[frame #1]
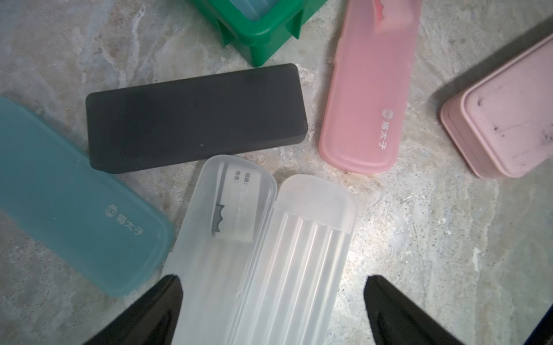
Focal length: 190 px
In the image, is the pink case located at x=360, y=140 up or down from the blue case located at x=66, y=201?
Up.

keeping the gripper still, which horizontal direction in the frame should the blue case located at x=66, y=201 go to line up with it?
Right.

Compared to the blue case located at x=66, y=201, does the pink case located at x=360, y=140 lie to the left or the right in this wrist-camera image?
Right.

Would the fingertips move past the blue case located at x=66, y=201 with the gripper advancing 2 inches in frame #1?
No.

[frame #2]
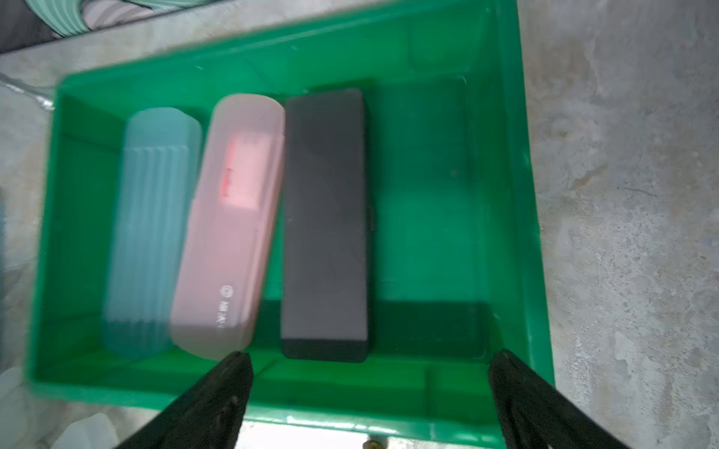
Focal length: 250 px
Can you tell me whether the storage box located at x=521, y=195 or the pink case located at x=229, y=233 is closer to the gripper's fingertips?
The storage box.

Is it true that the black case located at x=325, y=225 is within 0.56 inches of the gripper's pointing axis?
No.

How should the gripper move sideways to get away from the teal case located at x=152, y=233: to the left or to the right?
Right.

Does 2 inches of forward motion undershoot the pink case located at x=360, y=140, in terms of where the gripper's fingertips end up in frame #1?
Yes.

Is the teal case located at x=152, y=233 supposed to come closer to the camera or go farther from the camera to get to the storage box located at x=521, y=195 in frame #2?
Closer.

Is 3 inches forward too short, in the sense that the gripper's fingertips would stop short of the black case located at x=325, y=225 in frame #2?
Yes.

